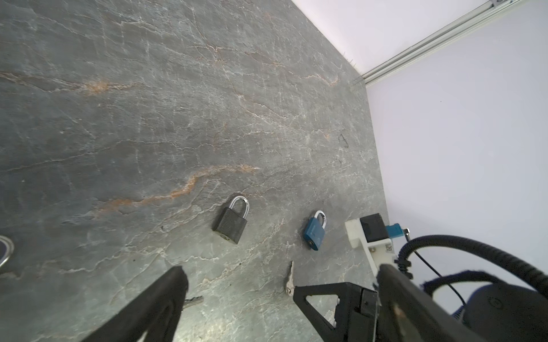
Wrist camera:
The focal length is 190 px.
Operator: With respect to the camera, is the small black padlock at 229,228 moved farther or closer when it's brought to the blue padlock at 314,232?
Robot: Farther
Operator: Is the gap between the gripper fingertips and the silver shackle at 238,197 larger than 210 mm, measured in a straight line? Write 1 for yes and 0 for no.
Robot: 0
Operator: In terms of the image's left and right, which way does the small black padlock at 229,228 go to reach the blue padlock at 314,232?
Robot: Right
